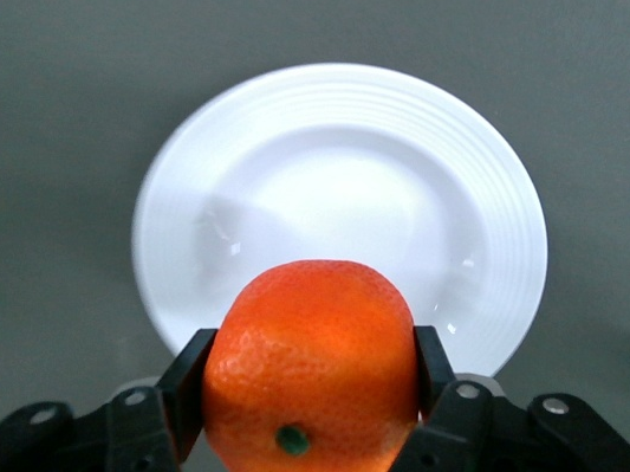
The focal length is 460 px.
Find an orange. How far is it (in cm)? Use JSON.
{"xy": [310, 374], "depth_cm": 11.8}
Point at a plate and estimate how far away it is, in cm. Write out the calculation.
Pixel: (359, 163)
Edge pixels: (138, 198), (543, 229)
Size in the image = √((543 − 138)² + (229 − 198)²) = 406 px
Actual size ≈ 22.0 cm
Depth = focal length × actual size / size in the image = 460 × 22.0 / 406 = 24.9 cm
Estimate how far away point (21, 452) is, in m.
0.092
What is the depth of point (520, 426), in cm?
10.6
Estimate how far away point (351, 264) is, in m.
0.152
